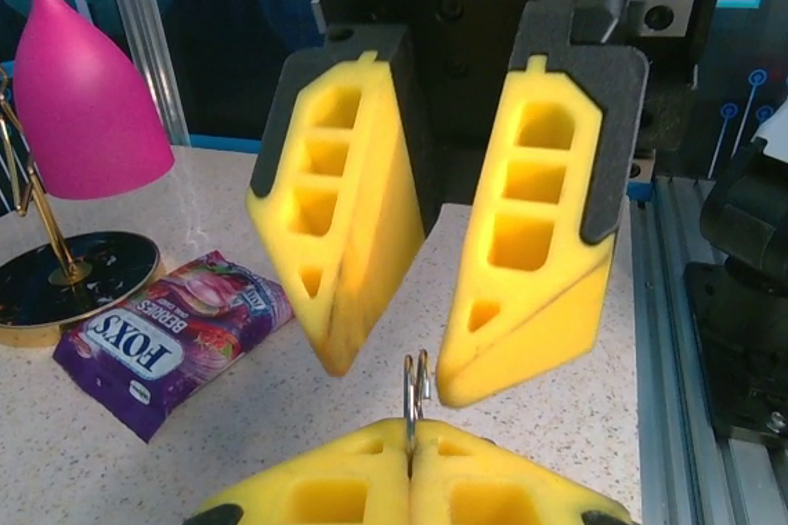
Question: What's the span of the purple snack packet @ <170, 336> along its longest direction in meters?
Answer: Approximately 0.152 m.

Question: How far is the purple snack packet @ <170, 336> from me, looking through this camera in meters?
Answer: Roughly 0.396 m from the viewpoint.

